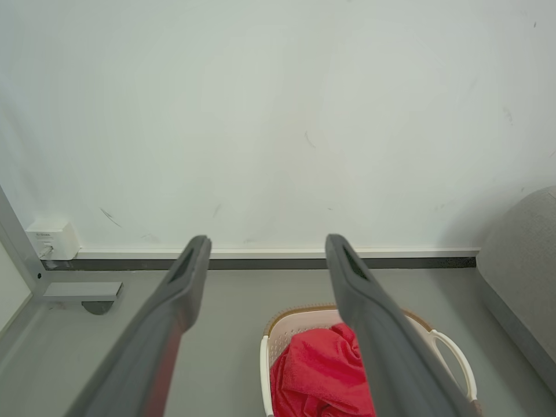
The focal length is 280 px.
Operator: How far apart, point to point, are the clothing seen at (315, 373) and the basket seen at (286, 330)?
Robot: 103mm
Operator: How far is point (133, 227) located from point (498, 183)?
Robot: 913mm
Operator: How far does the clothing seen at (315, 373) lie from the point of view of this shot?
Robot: 417mm
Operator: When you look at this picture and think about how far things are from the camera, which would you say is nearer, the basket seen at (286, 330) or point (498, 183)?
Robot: the basket seen at (286, 330)
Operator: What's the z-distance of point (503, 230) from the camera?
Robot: 625mm
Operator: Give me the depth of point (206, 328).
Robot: 620mm
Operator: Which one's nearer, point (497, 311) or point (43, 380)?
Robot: point (43, 380)
